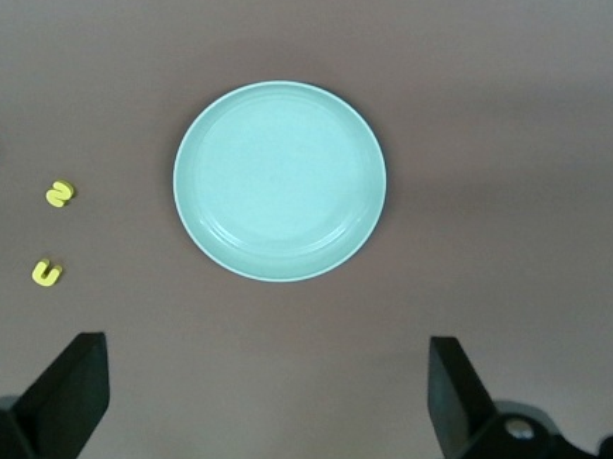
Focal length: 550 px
Query: How deep is the blue plate at (279, 165) relative to the fingertips, in the gripper's pointing direction?
Result: 36.5 cm
Query: What vertical jog, in the end effector's frame, puts the fingertips in line with the blue plate at (279, 165)?
Result: up: 0.3 cm
